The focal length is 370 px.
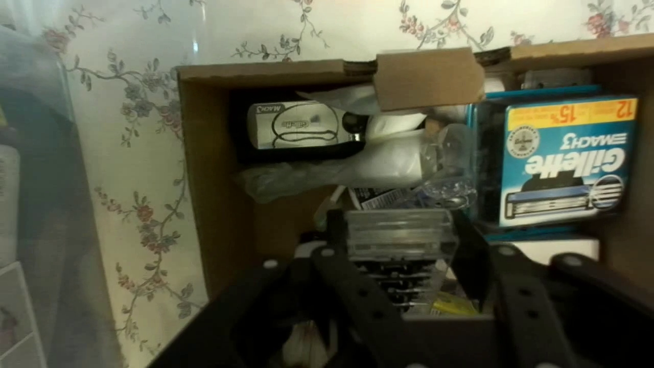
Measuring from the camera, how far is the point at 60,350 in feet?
0.96

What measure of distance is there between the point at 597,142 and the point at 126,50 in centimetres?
34.8

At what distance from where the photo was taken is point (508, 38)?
27.9cm

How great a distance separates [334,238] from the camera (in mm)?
137

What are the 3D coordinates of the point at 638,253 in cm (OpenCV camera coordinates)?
(20.8, 4.4, 25.3)

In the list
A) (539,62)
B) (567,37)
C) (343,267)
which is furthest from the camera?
(567,37)

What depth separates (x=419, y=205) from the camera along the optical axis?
0.25 metres

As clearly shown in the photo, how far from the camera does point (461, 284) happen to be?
0.476ft

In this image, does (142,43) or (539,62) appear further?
(142,43)

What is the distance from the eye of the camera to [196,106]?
0.23 metres

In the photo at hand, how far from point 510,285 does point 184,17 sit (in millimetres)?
298

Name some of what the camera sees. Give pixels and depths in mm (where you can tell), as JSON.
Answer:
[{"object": "blue Gillette pack", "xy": [566, 163], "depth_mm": 240}, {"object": "white box", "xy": [561, 249]}, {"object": "clear plastic case", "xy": [401, 243]}]

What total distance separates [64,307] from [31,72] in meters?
0.18

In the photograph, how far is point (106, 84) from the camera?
0.31 metres

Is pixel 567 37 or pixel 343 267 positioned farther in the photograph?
pixel 567 37

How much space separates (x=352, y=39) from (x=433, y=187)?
0.13 metres

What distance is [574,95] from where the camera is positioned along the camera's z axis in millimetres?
241

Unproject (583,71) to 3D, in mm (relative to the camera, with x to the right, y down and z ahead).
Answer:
(186, -85, 274)
